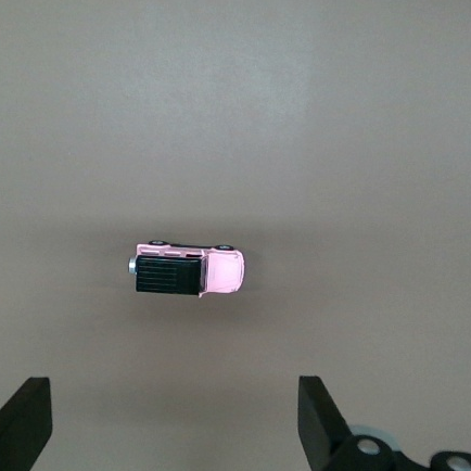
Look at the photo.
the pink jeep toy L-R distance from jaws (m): 0.028 left
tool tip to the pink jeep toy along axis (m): 0.291
